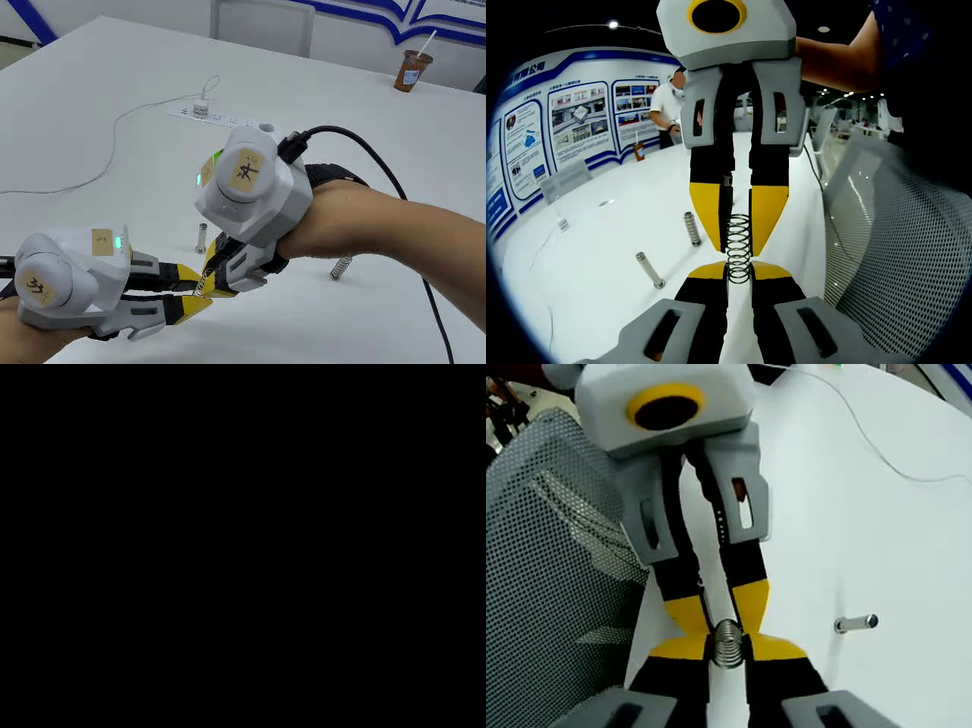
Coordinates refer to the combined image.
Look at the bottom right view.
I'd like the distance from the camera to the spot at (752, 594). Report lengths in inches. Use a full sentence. The camera sees the spot at (752, 594) at a depth of 5.0 in.
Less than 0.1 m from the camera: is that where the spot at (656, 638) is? No.
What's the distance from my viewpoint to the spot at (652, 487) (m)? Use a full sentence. The distance from the camera to the spot at (652, 487) is 0.116 m.
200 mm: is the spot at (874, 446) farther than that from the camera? Yes.
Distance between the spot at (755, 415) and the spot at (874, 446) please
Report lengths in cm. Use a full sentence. The vector from the spot at (755, 415) to the spot at (874, 446) has a length of 19.0 cm.
